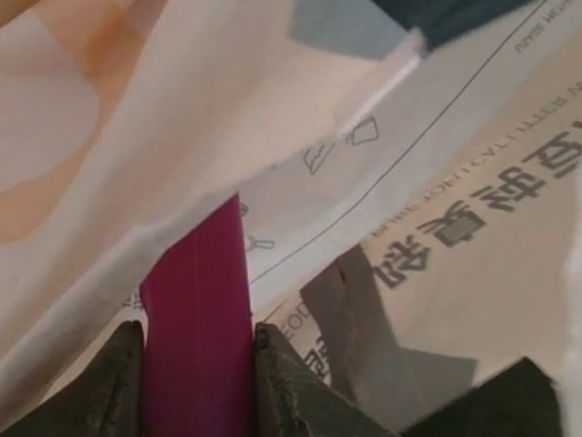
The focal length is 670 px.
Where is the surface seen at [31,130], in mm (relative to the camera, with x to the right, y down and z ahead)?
(-50, -17, 124)

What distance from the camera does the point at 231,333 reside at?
0.398 ft

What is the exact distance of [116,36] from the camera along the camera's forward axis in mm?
126

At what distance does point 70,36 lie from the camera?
4.87 inches

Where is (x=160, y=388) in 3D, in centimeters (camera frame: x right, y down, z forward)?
(-2.3, 3.0, 11.4)

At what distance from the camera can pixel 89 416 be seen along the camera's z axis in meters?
0.09

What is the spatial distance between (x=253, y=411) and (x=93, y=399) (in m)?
0.03

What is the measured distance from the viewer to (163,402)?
113 mm

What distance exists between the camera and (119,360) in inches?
4.43

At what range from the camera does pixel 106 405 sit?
0.09 m

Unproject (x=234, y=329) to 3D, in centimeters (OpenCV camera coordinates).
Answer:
(-1.1, 2.1, 12.3)

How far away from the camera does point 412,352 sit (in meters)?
0.14

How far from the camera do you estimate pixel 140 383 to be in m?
0.11
